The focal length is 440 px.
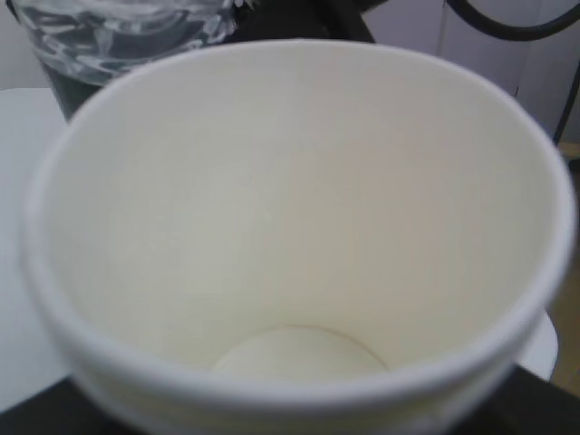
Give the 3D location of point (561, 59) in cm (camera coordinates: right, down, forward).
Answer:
(90.7, -48.0, 150.4)

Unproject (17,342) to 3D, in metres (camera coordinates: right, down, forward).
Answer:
(-0.150, 0.077, 0.248)

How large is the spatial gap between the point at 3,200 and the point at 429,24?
1422mm

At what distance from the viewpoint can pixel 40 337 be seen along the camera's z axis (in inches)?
9.86

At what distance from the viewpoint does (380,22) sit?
145.5 centimetres

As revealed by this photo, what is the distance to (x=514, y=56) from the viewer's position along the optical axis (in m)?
1.55

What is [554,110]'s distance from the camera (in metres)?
1.62

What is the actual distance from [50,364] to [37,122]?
34.5cm

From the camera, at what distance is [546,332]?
24.3 cm

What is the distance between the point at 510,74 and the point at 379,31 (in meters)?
0.52

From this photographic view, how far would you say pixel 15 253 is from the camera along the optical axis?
312 millimetres

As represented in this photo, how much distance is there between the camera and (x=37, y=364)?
0.773 ft

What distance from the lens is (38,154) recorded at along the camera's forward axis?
430 mm

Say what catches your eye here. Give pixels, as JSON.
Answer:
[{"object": "bottle", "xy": [110, 37]}]

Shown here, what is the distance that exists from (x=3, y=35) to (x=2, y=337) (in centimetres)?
49.9
